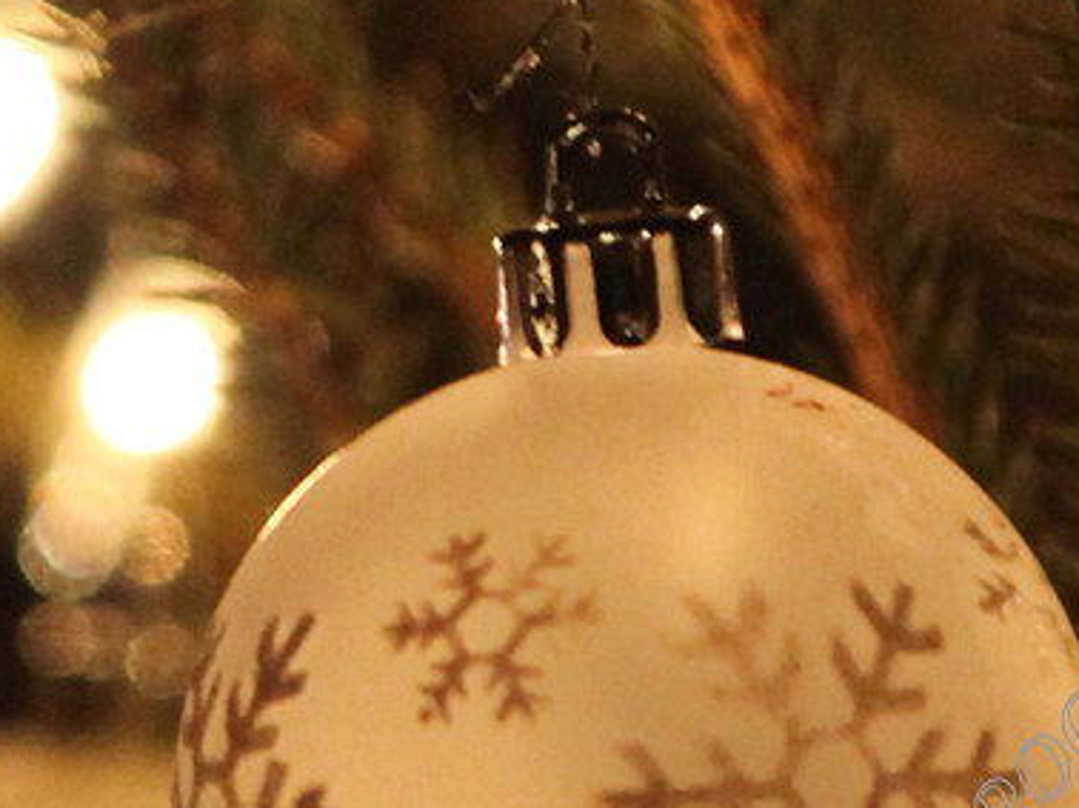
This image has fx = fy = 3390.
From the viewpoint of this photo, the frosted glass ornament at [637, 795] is 7.9 inches away.
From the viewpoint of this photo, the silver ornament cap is 8.9 inches away.
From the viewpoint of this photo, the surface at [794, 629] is 8.0 inches away.
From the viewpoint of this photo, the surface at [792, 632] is 8.0 inches away.
